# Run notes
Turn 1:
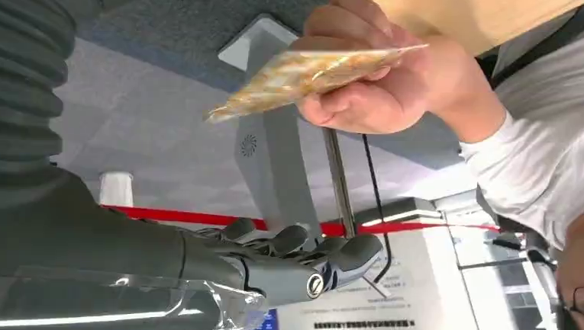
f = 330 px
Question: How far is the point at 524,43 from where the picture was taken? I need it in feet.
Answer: 2.2 feet.

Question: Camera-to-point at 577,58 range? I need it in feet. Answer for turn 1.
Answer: 1.9 feet.

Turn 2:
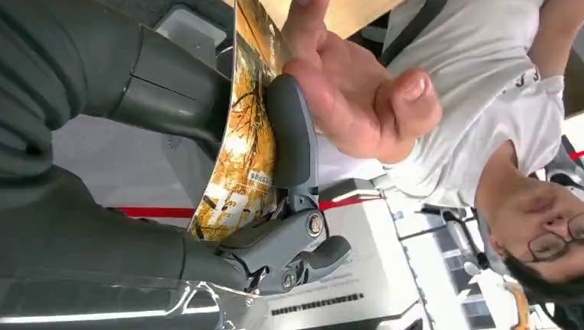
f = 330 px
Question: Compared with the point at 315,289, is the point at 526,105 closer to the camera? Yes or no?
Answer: Yes.

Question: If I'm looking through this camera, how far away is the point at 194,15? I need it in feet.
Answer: 4.5 feet.

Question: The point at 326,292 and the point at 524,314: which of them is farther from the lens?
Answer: The point at 326,292.

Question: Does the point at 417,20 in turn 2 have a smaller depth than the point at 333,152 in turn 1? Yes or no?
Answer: Yes.

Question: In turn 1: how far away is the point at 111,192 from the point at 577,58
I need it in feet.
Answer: 8.9 feet.

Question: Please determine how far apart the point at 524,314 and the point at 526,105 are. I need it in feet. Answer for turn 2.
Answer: 4.2 feet.

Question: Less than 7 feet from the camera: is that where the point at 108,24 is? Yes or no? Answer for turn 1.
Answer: Yes.

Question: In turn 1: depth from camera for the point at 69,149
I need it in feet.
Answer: 7.1 feet.

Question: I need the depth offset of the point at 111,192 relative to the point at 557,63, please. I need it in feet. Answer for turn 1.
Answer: 6.2 feet.

